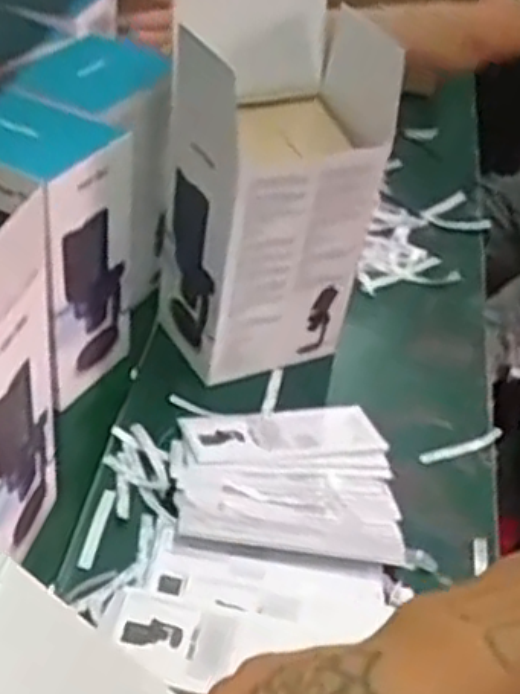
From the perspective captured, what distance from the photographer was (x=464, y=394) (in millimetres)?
954

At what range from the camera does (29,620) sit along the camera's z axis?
0.318 meters

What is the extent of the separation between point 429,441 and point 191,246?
289mm

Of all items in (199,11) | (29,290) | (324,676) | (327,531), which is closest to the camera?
(324,676)

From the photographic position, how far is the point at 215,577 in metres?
0.692

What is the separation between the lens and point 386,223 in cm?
120.0

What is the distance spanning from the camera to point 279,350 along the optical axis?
3.068 feet

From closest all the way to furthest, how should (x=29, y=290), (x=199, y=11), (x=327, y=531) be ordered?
1. (x=29, y=290)
2. (x=327, y=531)
3. (x=199, y=11)

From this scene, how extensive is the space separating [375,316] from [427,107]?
535mm

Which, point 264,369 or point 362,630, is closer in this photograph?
point 362,630

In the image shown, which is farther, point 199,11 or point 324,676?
point 199,11

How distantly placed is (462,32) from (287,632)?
2.824 feet

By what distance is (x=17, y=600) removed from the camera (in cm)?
32.0

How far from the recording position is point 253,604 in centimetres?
67.1

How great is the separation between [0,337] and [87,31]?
0.499 m

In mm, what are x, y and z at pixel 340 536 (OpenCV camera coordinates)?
(65, 152, 731)

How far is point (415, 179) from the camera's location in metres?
1.332

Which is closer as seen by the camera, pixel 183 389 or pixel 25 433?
pixel 25 433

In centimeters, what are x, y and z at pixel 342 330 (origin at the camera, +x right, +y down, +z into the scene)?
(8.3, -1.4, 96.9)

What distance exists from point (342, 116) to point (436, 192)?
0.460 m

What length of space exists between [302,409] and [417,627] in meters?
0.595

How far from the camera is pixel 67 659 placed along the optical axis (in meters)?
0.319

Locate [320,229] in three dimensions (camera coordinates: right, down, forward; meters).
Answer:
(0.054, -0.103, 0.872)
